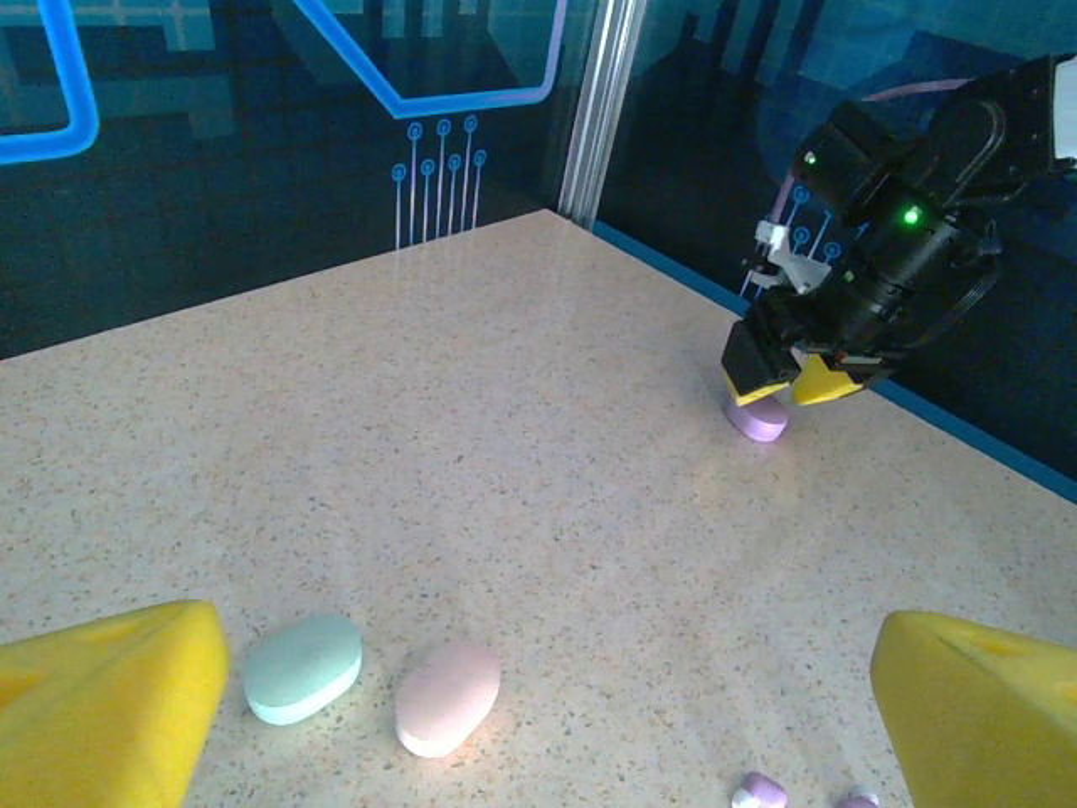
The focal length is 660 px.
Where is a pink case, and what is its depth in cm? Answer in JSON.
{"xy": [446, 697], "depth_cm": 32.3}
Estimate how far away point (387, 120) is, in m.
0.623
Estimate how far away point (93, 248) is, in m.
0.496
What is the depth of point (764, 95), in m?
0.674
